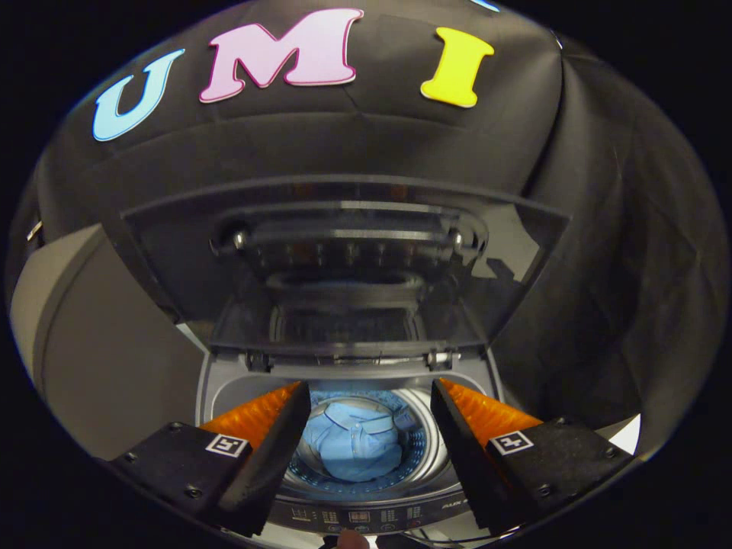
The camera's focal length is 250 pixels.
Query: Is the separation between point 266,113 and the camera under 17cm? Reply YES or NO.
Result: NO
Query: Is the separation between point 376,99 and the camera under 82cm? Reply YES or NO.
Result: YES
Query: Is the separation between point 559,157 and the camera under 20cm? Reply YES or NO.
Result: NO
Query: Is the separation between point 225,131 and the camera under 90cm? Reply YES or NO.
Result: YES
